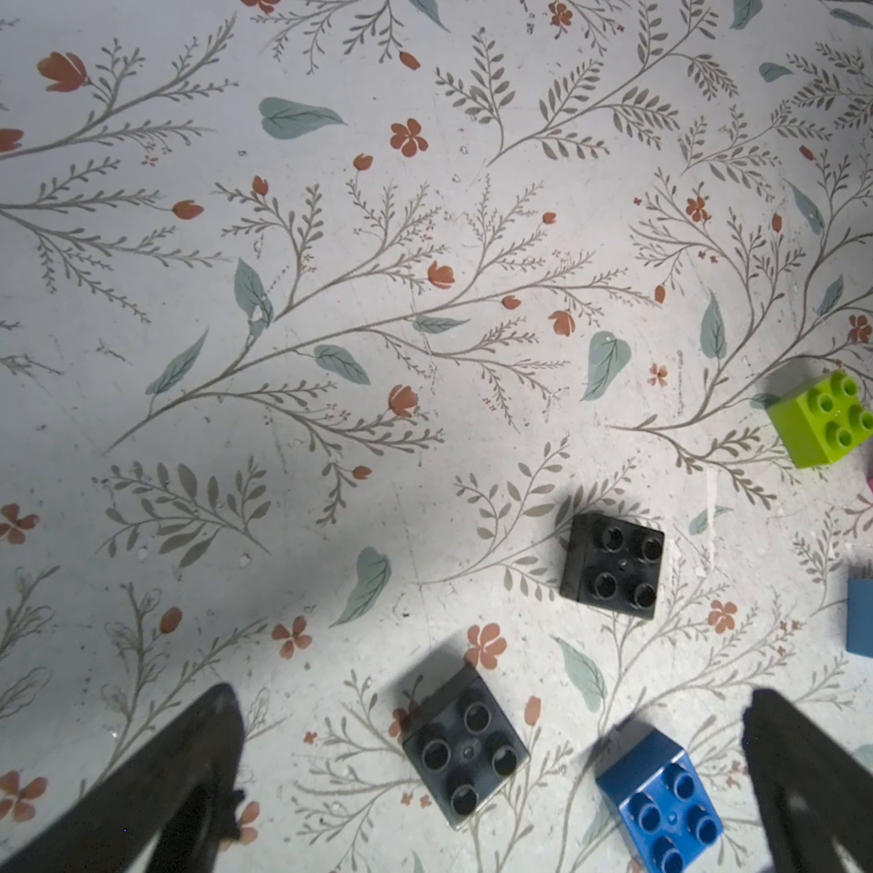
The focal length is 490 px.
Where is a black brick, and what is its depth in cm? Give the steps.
Position in the image: (463, 743)
Edges: (419, 773), (506, 717)
Span in pixels = √((506 - 419)² + (773 - 717)²) = 103 px
Physical span ≈ 3.1 cm
Depth = focal length × physical span / span in pixels = 490 × 3.1 / 103 = 14.7 cm
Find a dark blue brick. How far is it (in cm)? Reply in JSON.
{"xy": [663, 802], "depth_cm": 17.2}
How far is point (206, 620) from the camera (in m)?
0.164
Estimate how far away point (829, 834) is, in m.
0.073
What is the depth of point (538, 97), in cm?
23.3
